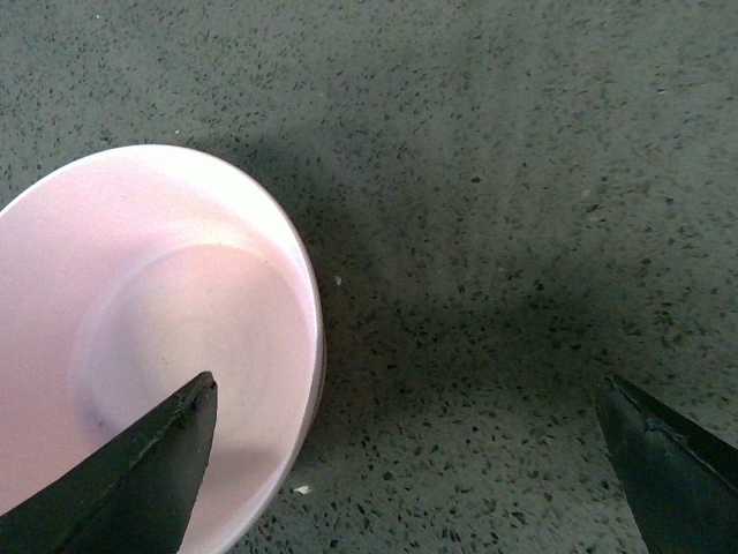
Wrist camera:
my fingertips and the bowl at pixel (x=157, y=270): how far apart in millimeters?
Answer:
109 millimetres
